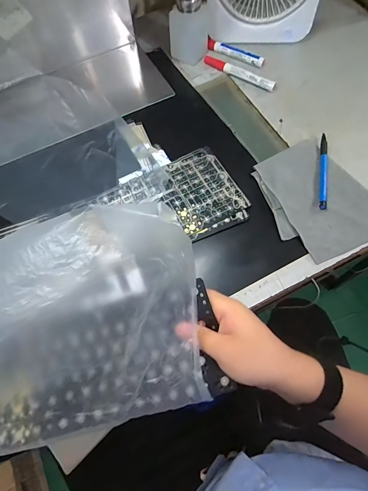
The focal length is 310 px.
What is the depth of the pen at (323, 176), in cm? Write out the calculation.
Edge pixels: (323, 132), (323, 210)
Actual size across the view ≈ 11.1 cm
Apparent size = 210 - 132 = 78 px
Depth = focal length · actual size / apparent size = 310 · 11.1 / 78 = 44.1 cm
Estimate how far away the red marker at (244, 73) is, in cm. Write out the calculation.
Edge pixels: (203, 58), (274, 88)
Actual size across the view ≈ 13.6 cm
Apparent size = √((274 - 203)² + (88 - 58)²) = 77 px
Depth = focal length · actual size / apparent size = 310 · 13.6 / 77 = 54.8 cm
